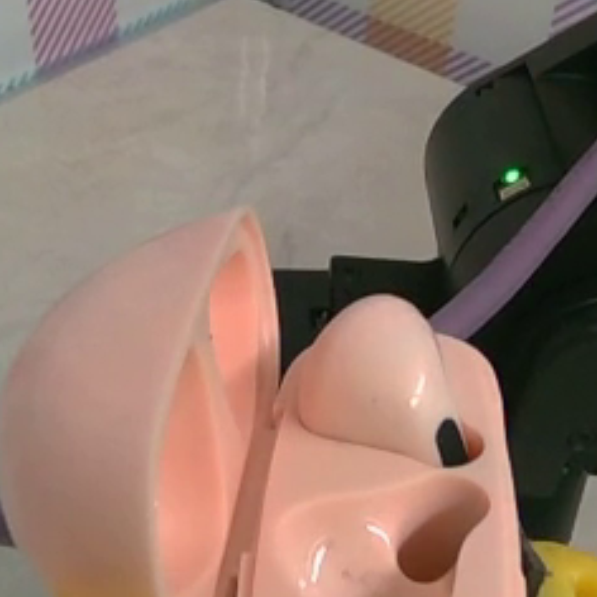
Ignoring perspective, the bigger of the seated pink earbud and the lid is the lid.
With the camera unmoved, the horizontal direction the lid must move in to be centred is right.
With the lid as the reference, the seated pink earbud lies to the right in the picture.
